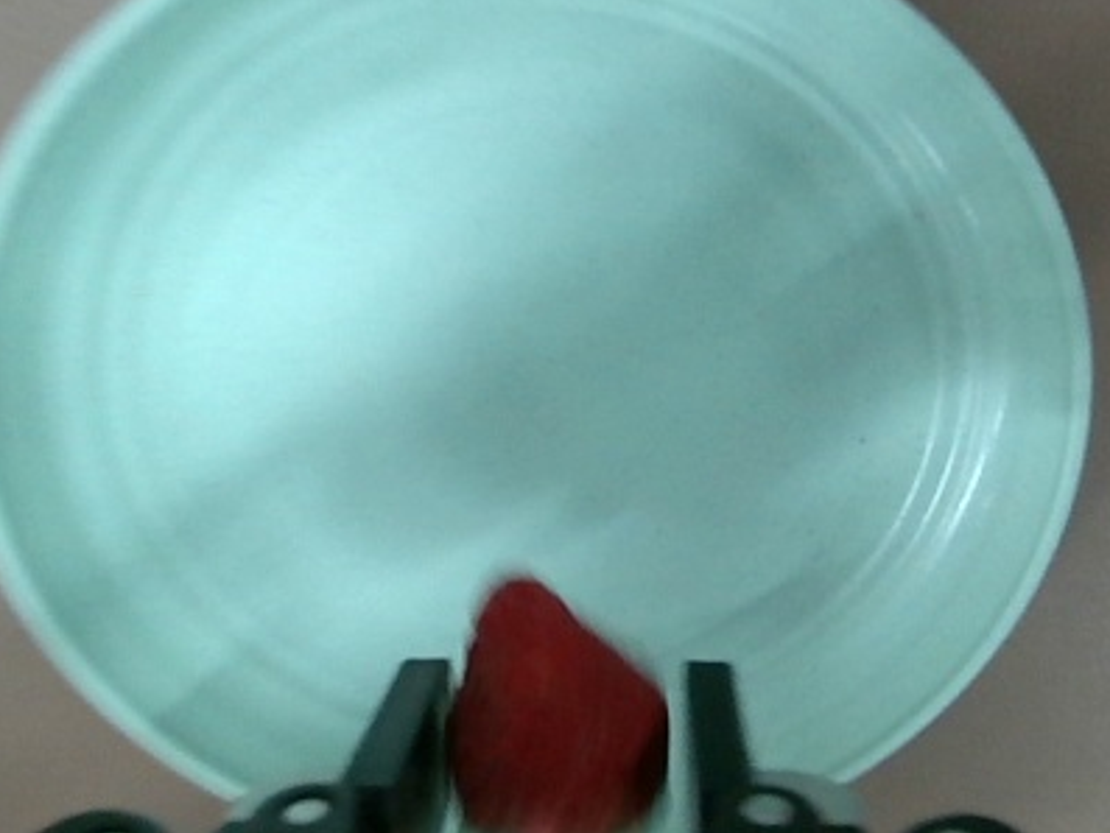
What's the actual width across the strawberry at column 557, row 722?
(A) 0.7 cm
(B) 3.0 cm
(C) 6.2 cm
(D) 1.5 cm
B

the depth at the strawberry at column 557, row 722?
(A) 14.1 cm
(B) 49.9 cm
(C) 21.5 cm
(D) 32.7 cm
A

